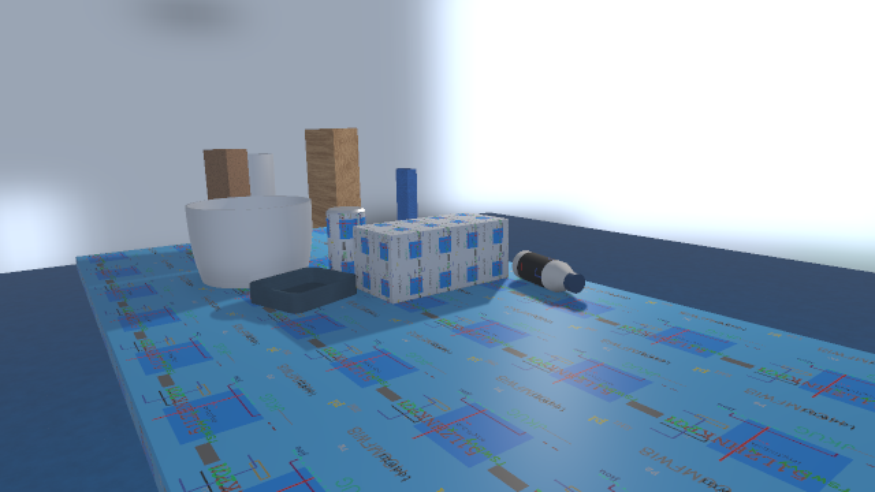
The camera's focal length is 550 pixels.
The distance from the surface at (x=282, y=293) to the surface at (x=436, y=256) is 9.2 inches.
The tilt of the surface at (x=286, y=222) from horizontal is 89 deg.
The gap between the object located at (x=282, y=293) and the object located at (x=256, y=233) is 1.2 inches.
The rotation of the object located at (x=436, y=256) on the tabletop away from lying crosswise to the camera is 37 deg.
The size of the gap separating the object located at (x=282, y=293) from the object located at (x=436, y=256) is 0.4 inches.
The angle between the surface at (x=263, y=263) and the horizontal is 81 deg.
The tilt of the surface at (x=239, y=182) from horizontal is 90 deg.
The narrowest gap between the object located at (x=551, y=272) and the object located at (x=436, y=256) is 0.6 inches.
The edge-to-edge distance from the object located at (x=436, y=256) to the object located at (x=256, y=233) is 4.4 inches.
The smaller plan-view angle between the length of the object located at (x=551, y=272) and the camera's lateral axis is 65 deg.
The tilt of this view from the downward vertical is 79 deg.
